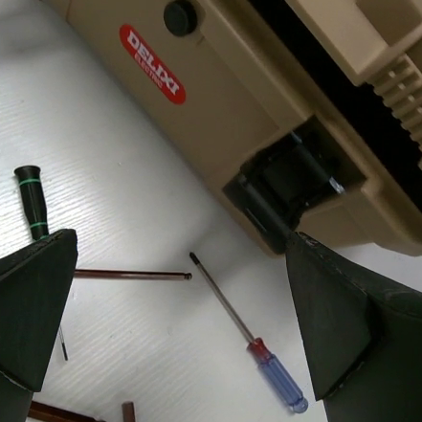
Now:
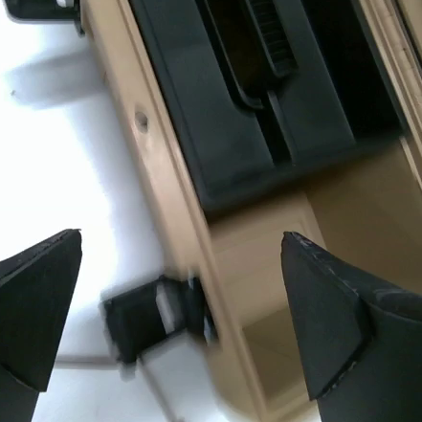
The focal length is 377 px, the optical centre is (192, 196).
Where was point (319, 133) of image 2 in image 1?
hidden
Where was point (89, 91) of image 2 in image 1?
hidden
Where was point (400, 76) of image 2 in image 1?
out of view
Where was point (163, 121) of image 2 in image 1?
out of view
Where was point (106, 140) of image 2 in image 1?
hidden
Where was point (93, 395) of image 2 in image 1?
[162, 317]
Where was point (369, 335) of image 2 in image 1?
on the gripper
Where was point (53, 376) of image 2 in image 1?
[116, 296]
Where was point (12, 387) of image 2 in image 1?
on the gripper
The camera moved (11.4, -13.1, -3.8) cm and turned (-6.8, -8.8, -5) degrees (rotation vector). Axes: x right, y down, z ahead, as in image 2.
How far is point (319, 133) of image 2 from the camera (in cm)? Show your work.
Same point in image 1: hidden, so can't triangulate
Depth by eye: about 34.1 cm
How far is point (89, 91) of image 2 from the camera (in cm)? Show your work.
Same point in image 1: hidden, so can't triangulate
Depth by eye: about 41.2 cm
